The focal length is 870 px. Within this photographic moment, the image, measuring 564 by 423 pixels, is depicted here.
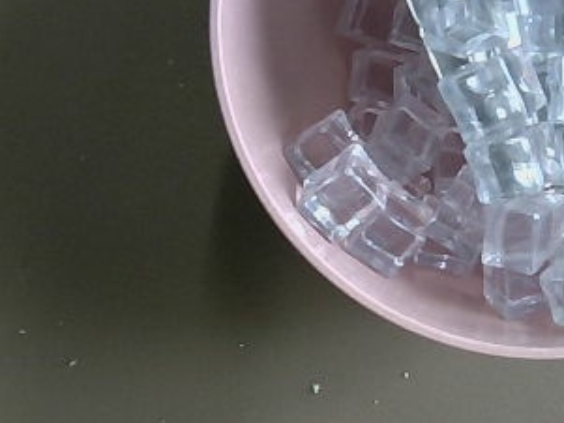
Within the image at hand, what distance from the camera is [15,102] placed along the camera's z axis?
37.3 centimetres

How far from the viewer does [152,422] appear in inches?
14.14

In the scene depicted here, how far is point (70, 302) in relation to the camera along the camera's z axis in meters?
0.36

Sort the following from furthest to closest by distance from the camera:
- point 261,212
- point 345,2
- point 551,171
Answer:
point 261,212 → point 345,2 → point 551,171

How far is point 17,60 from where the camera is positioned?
0.37m

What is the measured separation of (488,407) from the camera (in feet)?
1.14

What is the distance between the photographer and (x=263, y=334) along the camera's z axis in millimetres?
359

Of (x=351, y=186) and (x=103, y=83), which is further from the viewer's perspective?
(x=103, y=83)

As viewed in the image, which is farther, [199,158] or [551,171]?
[199,158]

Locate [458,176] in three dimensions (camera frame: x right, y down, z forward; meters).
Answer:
(0.060, -0.012, 0.295)

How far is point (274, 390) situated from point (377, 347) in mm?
46

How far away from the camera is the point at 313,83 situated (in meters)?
0.33

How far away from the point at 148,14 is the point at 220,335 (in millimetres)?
135

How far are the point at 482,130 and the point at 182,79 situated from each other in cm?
14.3

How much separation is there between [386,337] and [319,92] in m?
0.10

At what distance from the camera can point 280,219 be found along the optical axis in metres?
0.26

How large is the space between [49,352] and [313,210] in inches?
5.83

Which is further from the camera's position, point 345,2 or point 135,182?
point 135,182

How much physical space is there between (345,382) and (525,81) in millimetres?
149

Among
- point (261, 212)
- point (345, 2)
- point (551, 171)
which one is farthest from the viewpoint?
point (261, 212)

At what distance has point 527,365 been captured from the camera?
13.73 inches

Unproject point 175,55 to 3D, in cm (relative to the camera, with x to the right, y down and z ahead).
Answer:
(-4.3, -6.4, 36.9)

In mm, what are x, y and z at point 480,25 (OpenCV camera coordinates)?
(62, -58, 270)
